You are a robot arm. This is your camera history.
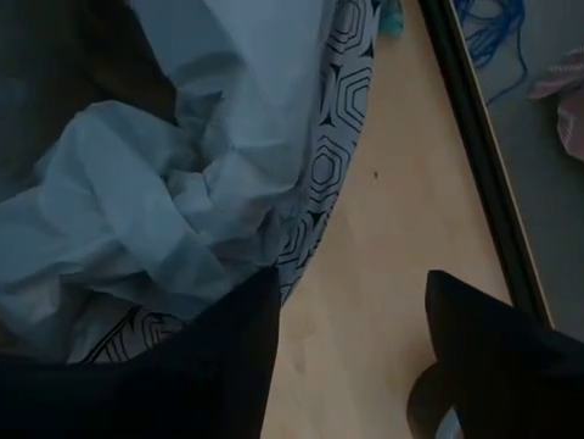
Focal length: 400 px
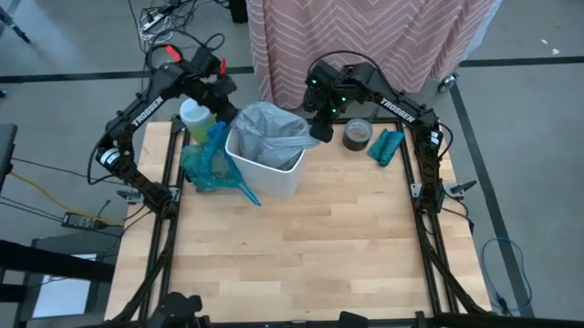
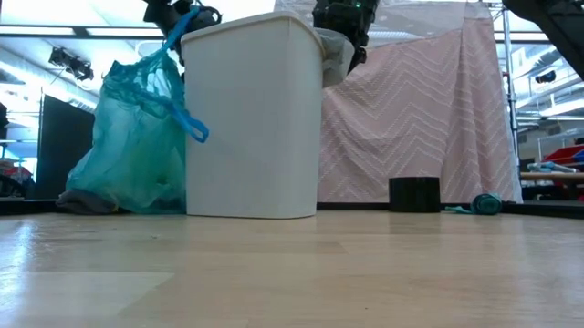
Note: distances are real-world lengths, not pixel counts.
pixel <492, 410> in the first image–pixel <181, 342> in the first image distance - 6 cm
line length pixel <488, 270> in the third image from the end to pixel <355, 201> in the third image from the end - 14 cm
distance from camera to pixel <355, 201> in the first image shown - 37 cm
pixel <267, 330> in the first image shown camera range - 9 cm
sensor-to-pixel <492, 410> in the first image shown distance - 7 cm
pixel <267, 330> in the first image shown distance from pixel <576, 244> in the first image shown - 119 cm
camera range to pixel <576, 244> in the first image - 101 cm
